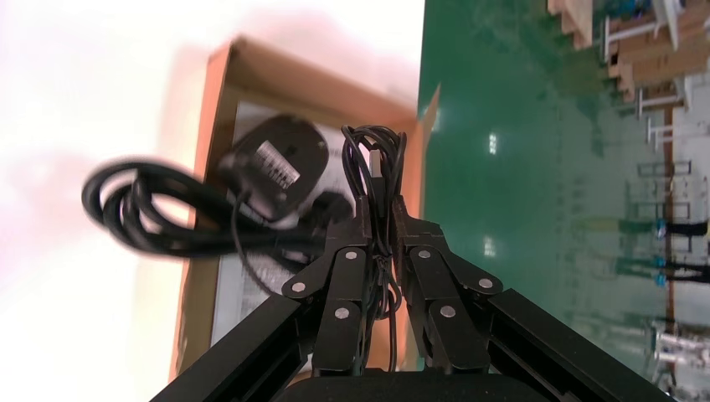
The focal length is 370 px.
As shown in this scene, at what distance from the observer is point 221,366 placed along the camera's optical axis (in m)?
0.07

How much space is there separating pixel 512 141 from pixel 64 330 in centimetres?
226.8

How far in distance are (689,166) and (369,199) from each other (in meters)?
4.70

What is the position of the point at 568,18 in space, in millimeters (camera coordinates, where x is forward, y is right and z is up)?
(2758, 1613, 1422)

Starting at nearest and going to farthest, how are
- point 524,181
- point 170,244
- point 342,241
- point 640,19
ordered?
point 342,241 → point 170,244 → point 524,181 → point 640,19

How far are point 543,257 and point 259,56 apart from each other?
8.103 ft

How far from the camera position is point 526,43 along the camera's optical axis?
7.824 ft

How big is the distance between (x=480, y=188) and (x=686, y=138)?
3.15 m

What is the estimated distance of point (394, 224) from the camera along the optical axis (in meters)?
0.14

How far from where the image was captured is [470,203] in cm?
180.7

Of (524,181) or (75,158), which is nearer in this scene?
(75,158)

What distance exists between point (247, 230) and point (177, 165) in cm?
7.3

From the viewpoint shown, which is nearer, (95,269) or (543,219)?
(95,269)

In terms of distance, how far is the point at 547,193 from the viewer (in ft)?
7.95

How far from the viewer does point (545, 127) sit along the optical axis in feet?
8.16

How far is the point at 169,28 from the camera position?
0.26 meters

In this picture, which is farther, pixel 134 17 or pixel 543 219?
pixel 543 219

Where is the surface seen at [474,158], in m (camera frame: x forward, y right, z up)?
(1.852, 0.593, 0.236)

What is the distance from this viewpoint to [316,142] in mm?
285

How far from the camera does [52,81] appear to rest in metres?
0.21

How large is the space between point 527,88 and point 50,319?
260.1 cm

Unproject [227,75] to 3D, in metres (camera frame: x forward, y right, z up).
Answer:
(0.276, -0.099, 0.098)

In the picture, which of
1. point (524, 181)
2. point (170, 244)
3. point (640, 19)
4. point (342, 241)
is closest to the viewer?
point (342, 241)
